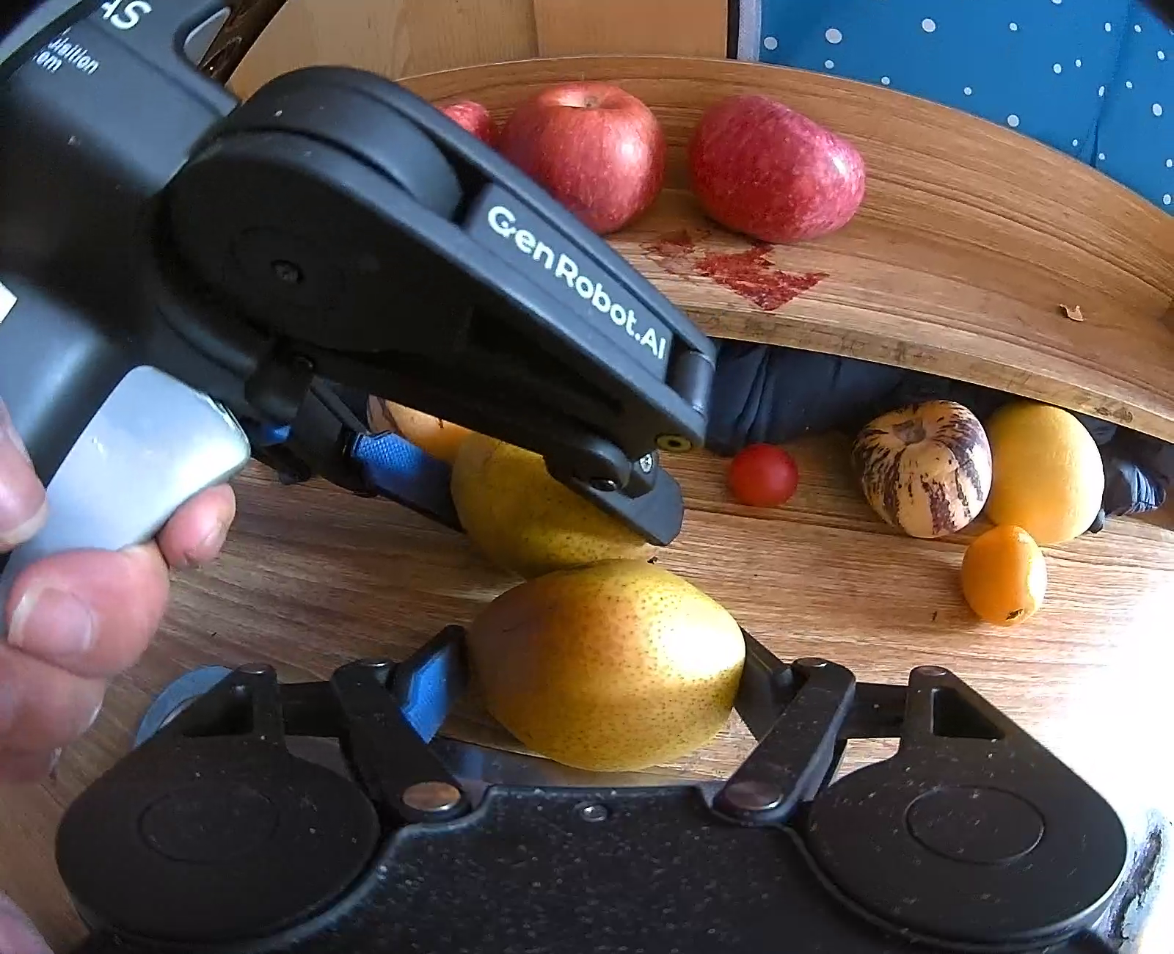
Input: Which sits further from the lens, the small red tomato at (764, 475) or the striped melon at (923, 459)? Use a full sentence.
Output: From the camera's viewpoint, the farther of the striped melon at (923, 459) and the small red tomato at (764, 475) is the small red tomato.
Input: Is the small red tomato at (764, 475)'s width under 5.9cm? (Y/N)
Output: Y.
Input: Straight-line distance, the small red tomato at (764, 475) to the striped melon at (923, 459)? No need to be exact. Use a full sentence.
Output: A string stretched from the small red tomato at (764, 475) to the striped melon at (923, 459) would measure 6cm.
